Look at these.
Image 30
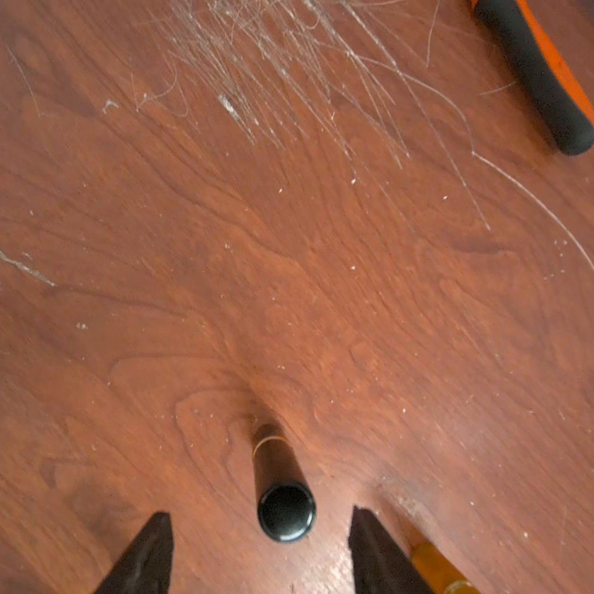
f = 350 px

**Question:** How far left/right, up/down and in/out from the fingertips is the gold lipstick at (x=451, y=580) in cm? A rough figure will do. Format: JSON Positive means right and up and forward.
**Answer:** {"right_cm": 9, "up_cm": -9, "forward_cm": 4}

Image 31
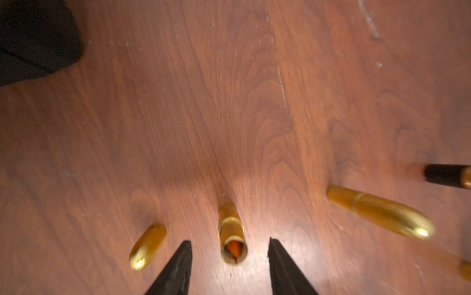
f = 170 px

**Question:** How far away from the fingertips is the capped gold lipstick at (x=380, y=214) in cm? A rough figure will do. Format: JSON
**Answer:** {"estimate_cm": 11}

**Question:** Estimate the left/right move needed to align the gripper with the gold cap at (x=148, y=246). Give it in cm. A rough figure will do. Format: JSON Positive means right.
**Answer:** {"right_cm": -6}

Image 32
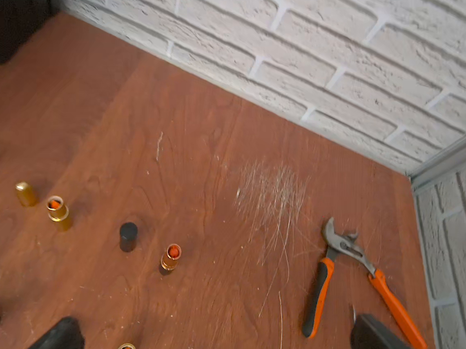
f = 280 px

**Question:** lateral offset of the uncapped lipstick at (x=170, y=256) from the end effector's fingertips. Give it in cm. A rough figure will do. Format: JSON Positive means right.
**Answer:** {"right_cm": -6}

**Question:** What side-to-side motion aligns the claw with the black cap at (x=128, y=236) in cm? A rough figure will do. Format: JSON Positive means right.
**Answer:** {"right_cm": -10}

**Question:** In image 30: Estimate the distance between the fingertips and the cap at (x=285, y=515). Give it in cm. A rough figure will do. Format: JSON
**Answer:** {"estimate_cm": 3}

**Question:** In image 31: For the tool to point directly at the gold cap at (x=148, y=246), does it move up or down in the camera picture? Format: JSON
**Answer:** {"estimate": "down"}

